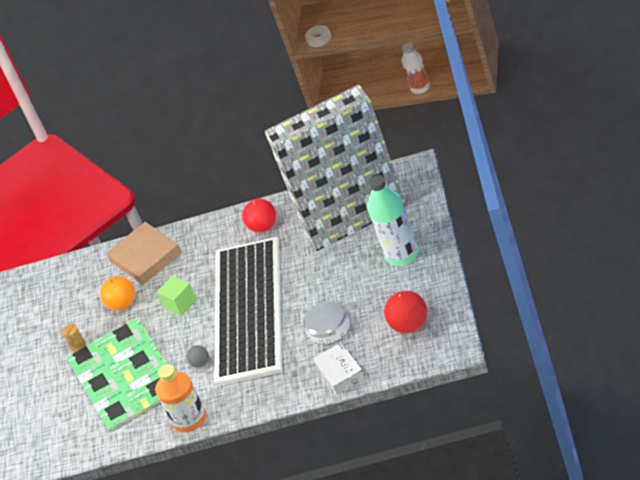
Depth estimate for the box at (333, 165), please. Measure in m. -> Roughly 3.87 m.
Any idea how far the spot at pixel (399, 444) is from the bottle at (180, 399)? Measure in m. -> Roughly 1.10 m.
I'm checking: the bottle at (180, 399) further than 8 m from the camera? Yes or no? -> No.
what's the real distance the box at (333, 165) to the spot at pixel (223, 359)
Measure in m. -> Roughly 0.43 m.
Estimate the distance from the camera to the spot at pixel (399, 444). Measure in m. -> Roughly 4.67 m.
Say the depth of the ball at (197, 356). Measure in m. -> Roughly 3.82 m.
From where this photo was taken, how far away is the spot at pixel (215, 180)? Measure in m. -> Roughly 5.51 m.
Guess how far the spot at pixel (223, 359) is from the lens. Measure in m. -> Roughly 3.82 m.
